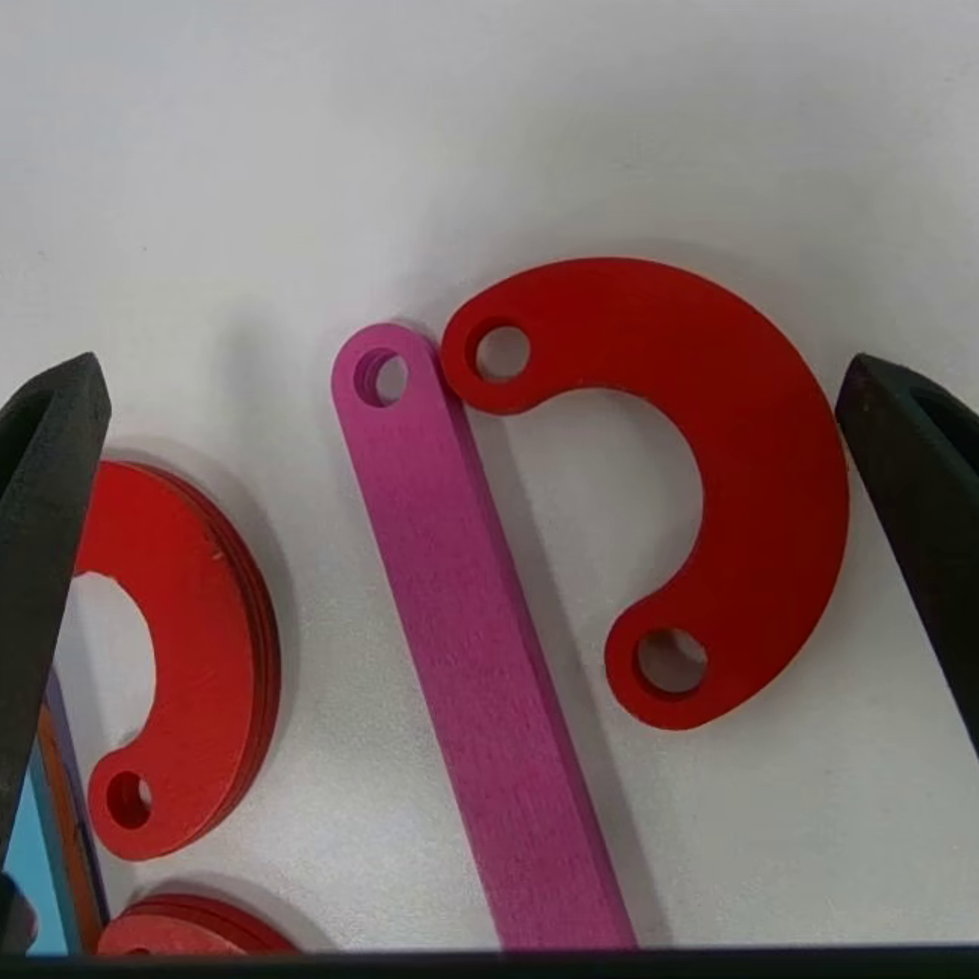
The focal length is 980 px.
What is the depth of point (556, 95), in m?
0.152
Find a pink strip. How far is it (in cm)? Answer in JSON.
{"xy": [475, 647], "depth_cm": 14.4}
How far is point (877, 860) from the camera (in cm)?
12.5
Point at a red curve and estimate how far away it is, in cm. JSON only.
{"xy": [775, 476], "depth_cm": 13.0}
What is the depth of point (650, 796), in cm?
13.7
